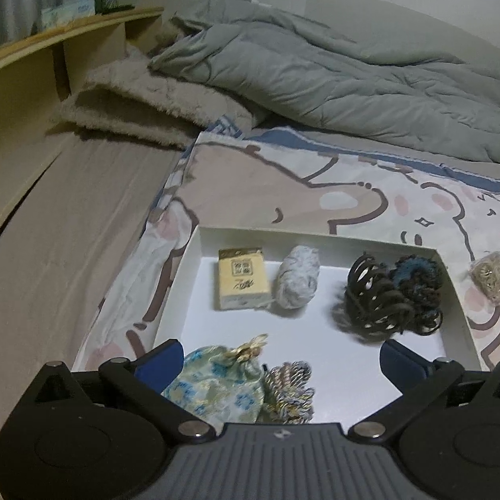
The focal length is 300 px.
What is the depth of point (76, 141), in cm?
53.2
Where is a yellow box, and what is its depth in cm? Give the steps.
Position in the image: (243, 283)
Endpoints: (218, 279), (267, 277)
Size in pixels = sqrt((267 - 218)**2 + (279 - 277)**2) = 49 px
Actual size ~ 5.3 cm
Depth = focal length * actual size / size in pixels = 300 * 5.3 / 49 = 32.4 cm
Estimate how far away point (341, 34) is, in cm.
84.0
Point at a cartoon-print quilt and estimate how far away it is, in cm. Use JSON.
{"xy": [234, 182], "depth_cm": 46.7}
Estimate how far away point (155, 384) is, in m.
0.11
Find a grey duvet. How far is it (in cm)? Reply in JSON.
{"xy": [398, 92], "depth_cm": 69.0}
